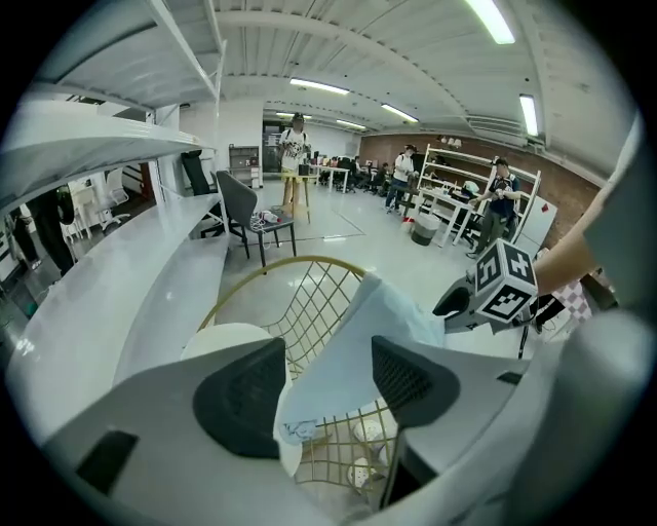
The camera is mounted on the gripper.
Distance, the surface at (318, 241) to the surface at (401, 215)? (in meters) Roughly is fine. Reply in plain English.
Answer: roughly 2.7 m
how far away is the surface at (214, 283) from the camera in this shot
(in meters) Roughly is fine. Reply in plain English.
Answer: I'd estimate 0.9 m.
Find the depth of the surface at (337, 190). (in meters) Roughly is fine. Reply in plain English.
Answer: Maybe 5.1 m.
